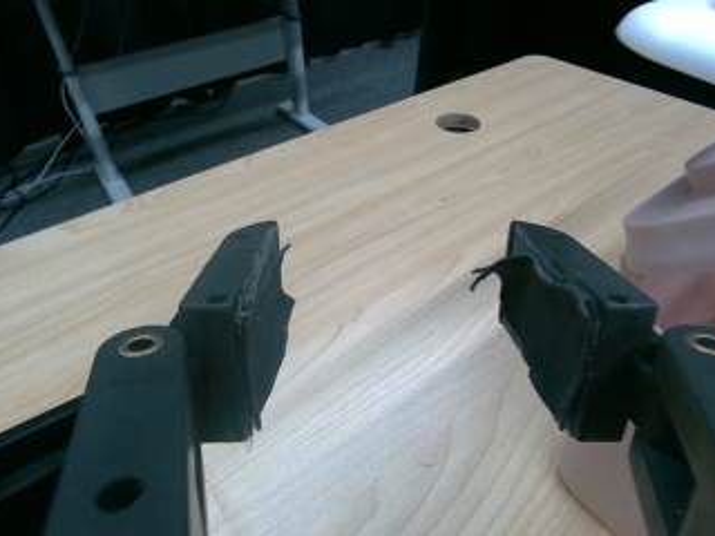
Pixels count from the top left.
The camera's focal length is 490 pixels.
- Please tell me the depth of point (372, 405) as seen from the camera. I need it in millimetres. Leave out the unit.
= 282
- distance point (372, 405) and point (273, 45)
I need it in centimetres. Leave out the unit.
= 170.1
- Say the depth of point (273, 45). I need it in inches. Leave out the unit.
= 67.4
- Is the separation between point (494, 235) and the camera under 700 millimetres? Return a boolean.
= True
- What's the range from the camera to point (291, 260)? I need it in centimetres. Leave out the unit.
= 37.7
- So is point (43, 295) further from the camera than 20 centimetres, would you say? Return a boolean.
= True
